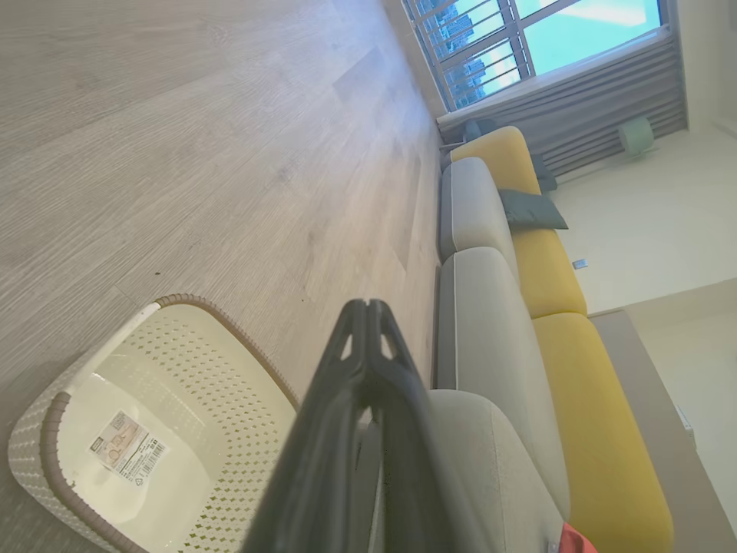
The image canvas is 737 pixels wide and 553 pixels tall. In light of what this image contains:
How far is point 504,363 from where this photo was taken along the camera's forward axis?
134.2 centimetres

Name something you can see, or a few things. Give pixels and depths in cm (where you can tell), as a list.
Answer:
- wooden floor [119, 154]: 57.9 cm
- sticker [127, 448]: 46.4 cm
- grey seat [494, 461]: 68.5 cm
- window [540, 38]
- white basket [210, 361]: 51.4 cm

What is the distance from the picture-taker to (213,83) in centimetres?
83.3

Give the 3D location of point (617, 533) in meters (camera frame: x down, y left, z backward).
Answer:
(0.905, -0.874, -1.281)

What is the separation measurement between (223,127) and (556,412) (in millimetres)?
1738

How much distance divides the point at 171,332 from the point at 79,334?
0.368 ft

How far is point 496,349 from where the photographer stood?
4.616 ft

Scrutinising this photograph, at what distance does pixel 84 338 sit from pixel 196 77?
594 millimetres

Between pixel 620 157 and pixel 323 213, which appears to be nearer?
pixel 323 213

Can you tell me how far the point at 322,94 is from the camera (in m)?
1.381

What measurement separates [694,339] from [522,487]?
2.449 meters

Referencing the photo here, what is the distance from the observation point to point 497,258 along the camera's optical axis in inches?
73.36

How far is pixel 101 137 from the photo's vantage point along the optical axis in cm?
56.1

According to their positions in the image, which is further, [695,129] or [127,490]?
[695,129]

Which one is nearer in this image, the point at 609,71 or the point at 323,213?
the point at 323,213

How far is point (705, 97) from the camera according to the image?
10.430 ft

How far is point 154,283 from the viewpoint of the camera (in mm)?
574

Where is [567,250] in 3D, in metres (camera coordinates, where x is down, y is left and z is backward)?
(-0.220, -1.636, -3.037)
